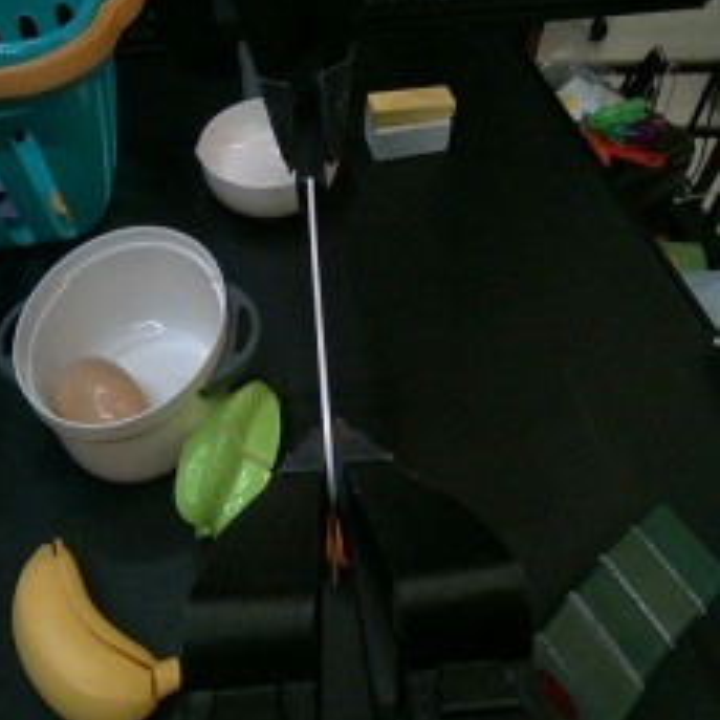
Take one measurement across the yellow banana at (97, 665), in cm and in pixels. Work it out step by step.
Real span ≈ 7.8 cm
Edges: (19, 585), (146, 716)
Span in the image = √((146 − 19)² + (716 − 585)²) = 182 px
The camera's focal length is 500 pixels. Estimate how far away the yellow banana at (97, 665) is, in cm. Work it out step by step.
Depth = focal length × real span ÷ span in the image = 500 × 7.8 ÷ 182 = 21.4 cm
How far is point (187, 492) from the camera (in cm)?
24.7
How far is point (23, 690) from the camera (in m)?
0.23
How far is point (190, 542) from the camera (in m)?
0.27
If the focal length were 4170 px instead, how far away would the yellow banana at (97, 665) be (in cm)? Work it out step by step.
Depth = focal length × real span ÷ span in the image = 4170 × 7.8 ÷ 182 = 178.7 cm
